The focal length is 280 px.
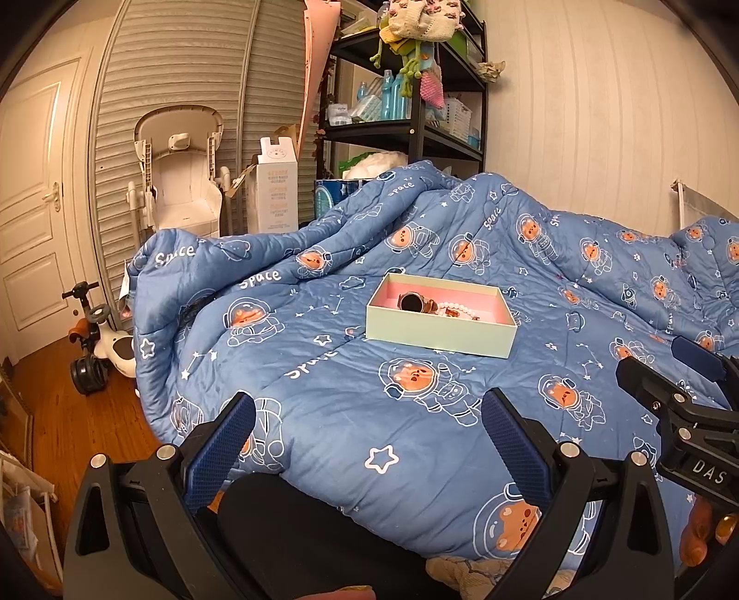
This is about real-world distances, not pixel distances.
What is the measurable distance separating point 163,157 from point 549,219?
1.573 metres

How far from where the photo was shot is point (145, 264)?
1.142ft

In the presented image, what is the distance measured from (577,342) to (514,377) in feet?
0.634

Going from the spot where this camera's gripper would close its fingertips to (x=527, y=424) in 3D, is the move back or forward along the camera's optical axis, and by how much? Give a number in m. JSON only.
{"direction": "back", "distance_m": 0.052}

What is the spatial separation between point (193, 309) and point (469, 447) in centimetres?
41.5

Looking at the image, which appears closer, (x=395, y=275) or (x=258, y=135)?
(x=395, y=275)

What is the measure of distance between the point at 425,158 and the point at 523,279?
128.3 centimetres

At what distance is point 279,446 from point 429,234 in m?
0.501

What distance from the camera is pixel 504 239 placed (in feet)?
1.986

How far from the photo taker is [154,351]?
0.310m

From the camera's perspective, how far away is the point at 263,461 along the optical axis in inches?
9.22

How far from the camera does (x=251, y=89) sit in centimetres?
118.2

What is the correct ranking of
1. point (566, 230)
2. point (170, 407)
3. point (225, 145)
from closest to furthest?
point (170, 407) < point (566, 230) < point (225, 145)

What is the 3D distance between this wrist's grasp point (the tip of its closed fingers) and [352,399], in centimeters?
14.4

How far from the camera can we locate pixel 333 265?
555 millimetres

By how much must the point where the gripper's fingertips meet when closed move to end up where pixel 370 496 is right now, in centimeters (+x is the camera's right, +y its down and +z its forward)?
(0.2, 11.0, 5.6)

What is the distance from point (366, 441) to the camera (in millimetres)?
219

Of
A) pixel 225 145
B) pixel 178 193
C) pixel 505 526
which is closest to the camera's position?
pixel 505 526

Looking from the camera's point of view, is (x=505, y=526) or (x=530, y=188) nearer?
(x=505, y=526)

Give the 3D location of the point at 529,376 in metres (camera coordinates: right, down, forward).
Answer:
(0.204, 0.084, 0.313)

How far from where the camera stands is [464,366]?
0.331 m

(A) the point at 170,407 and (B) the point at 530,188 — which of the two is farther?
(B) the point at 530,188

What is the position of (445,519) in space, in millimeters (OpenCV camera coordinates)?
(56, 153, 161)

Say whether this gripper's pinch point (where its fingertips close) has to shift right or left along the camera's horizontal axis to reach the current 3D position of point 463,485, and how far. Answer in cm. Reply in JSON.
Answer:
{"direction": "right", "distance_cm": 7.3}

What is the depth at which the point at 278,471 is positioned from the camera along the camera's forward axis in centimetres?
23.1

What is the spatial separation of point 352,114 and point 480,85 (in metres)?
0.794

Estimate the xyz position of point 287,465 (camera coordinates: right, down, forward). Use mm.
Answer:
(-74, 140, 222)
